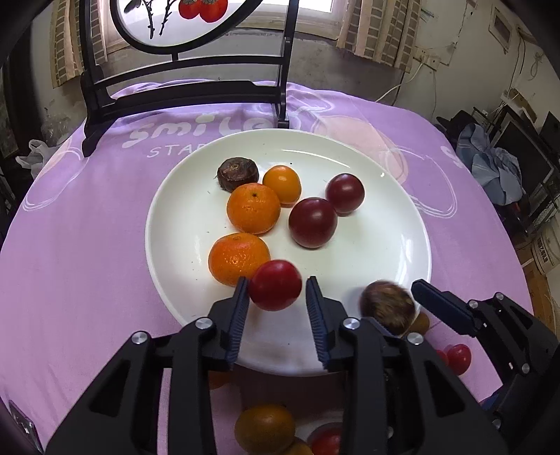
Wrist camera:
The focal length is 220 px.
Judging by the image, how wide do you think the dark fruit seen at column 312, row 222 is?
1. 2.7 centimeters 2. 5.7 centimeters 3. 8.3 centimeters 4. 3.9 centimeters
4.
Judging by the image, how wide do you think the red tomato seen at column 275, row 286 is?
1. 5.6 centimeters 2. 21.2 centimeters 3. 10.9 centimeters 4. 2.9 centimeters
4.
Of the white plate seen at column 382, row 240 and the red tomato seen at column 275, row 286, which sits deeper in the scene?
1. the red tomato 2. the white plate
2.
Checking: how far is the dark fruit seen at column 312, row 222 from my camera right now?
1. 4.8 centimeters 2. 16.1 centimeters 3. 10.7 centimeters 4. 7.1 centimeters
2.
